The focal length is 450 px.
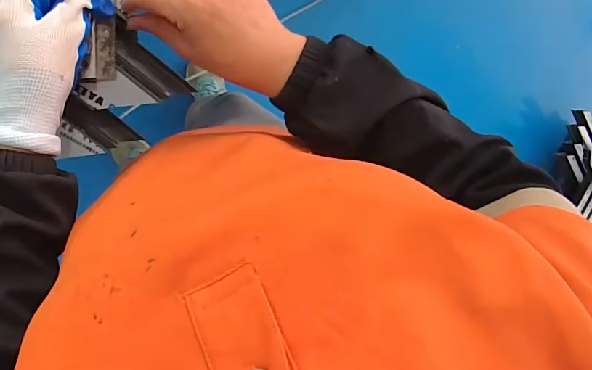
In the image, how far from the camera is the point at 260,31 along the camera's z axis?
0.29m

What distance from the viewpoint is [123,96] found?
33.1 centimetres

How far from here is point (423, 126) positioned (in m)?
0.30

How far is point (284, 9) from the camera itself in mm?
1215

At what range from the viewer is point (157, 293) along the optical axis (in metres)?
0.16

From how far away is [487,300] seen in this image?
0.16 m

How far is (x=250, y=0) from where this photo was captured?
293mm

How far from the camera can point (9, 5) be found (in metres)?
0.23
